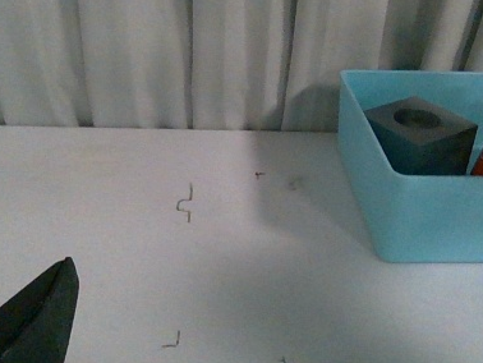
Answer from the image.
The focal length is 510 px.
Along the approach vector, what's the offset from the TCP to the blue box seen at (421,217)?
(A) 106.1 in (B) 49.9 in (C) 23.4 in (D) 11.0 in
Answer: (D)
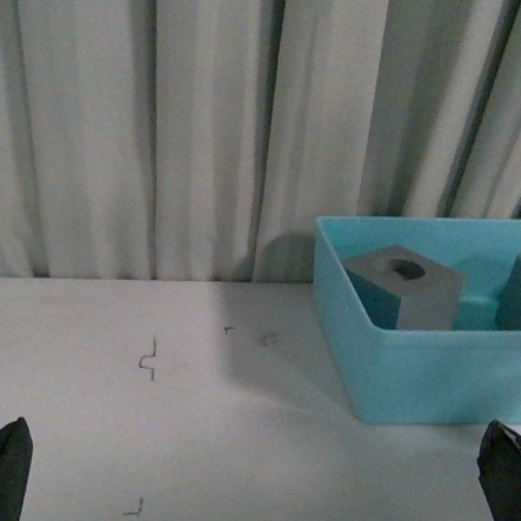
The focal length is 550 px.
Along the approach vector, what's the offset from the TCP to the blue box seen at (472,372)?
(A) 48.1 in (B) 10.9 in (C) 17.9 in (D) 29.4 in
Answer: (B)
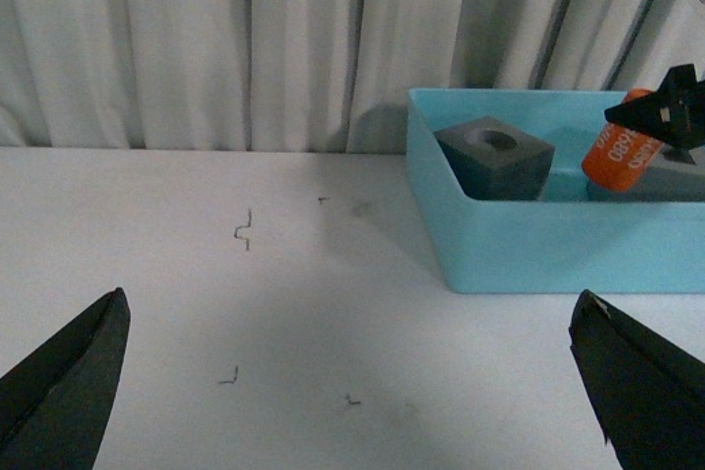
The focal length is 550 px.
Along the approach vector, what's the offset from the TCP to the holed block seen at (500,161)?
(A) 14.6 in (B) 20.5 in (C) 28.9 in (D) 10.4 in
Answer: (A)
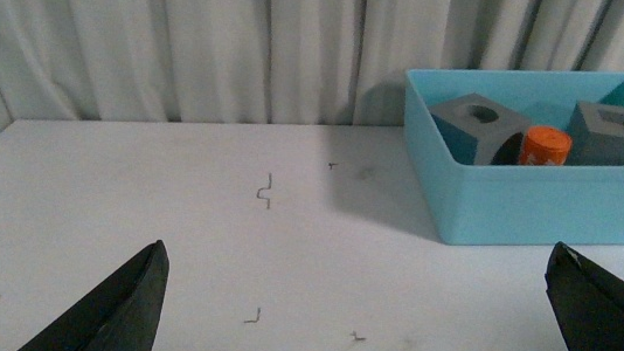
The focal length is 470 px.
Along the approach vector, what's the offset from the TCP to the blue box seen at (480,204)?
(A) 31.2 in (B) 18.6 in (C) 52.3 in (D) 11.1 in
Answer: (D)
